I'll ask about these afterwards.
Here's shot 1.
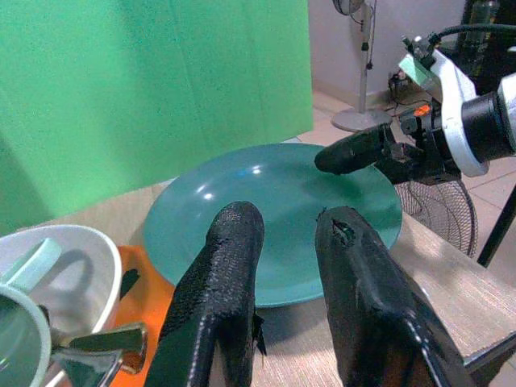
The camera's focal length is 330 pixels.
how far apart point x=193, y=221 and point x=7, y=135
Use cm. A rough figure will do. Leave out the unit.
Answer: 21
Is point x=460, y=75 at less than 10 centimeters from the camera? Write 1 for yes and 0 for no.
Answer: 0
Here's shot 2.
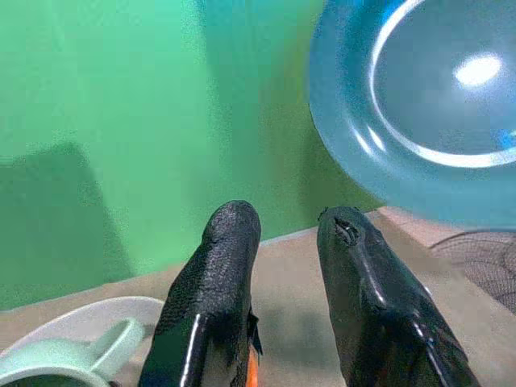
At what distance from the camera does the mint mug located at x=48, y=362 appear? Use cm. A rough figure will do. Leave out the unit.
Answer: 19
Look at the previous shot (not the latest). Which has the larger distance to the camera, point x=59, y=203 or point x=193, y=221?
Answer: point x=59, y=203
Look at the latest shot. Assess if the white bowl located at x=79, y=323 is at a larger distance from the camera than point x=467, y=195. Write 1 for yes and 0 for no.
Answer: 1
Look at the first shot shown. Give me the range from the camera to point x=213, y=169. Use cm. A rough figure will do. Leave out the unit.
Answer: 38
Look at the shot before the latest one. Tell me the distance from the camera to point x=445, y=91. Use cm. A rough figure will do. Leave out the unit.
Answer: 23
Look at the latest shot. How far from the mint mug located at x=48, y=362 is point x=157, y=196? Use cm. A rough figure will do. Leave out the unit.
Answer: 22
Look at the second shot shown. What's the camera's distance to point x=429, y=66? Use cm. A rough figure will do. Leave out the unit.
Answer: 24
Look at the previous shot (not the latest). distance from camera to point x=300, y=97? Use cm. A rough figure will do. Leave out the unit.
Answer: 46
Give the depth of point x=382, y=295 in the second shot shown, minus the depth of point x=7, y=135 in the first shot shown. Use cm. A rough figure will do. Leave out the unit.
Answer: -28
